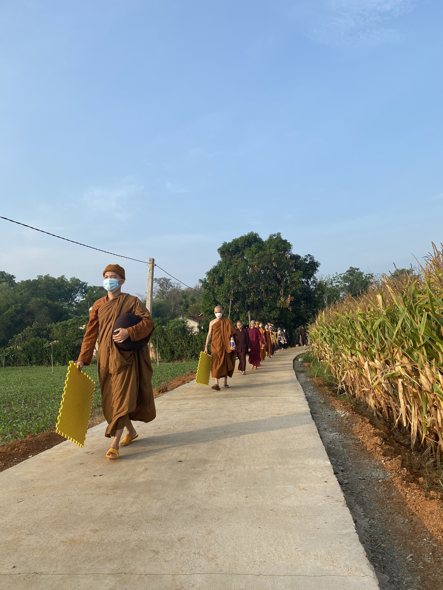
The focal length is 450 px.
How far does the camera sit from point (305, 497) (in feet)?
10.2

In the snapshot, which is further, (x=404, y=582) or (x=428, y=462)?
(x=428, y=462)

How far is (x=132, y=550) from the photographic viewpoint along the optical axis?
2400mm

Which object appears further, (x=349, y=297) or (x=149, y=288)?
(x=149, y=288)

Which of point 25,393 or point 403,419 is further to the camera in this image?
point 25,393

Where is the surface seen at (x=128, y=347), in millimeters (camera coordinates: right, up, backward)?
(-868, -493, -4230)

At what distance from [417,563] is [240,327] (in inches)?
411

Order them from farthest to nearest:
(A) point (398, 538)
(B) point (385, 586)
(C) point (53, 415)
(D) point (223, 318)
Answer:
(D) point (223, 318), (C) point (53, 415), (A) point (398, 538), (B) point (385, 586)

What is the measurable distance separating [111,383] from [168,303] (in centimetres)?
6954

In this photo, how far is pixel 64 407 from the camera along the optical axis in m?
4.01

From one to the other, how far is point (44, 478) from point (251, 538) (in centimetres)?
196

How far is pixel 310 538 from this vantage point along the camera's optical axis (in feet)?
8.14

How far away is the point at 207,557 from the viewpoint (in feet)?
7.57

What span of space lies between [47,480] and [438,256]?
3.81 m

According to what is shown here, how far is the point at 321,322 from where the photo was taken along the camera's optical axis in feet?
41.6

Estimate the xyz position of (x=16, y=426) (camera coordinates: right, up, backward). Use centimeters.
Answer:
(-311, -201, -688)

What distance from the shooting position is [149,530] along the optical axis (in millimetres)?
2645

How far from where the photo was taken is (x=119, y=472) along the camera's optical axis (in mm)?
3730

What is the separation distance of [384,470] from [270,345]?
17.4 meters

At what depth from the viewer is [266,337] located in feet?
66.8

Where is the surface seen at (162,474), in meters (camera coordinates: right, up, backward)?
(-0.47, -1.45, -3.65)

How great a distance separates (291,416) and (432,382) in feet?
7.68

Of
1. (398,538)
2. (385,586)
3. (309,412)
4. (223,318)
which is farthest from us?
(223,318)
